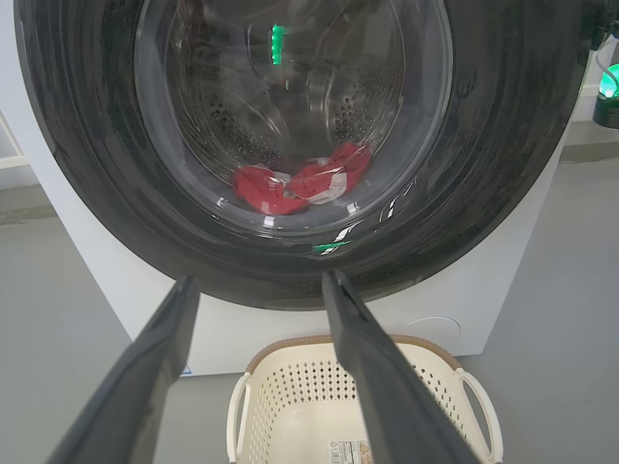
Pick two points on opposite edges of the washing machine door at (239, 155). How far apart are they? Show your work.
True span ≈ 44.6 cm
Endpoints: (52, 155), (551, 155)
Span in the image = 551 - 52 = 499 px
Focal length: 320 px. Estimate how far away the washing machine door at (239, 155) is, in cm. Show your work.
Distance = focal length × true span / span in the image = 320 × 44.6 / 499 = 28.6 cm
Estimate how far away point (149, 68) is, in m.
0.296
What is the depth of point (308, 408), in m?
0.474
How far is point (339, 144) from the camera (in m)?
0.387
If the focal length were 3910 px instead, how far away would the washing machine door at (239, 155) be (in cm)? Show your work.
Distance = focal length × true span / span in the image = 3910 × 44.6 / 499 = 349.5 cm
